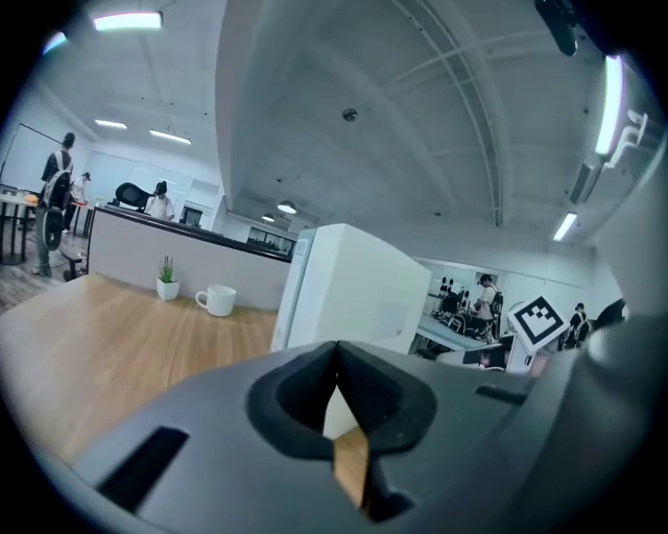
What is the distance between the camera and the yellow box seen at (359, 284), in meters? I can't answer that: there isn't a yellow box in the photo.
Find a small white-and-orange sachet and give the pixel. I don't see the small white-and-orange sachet anywhere in the frame.
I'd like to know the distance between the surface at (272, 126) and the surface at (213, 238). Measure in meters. 3.34m
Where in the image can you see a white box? (360, 287)
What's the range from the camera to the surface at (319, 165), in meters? 3.50m
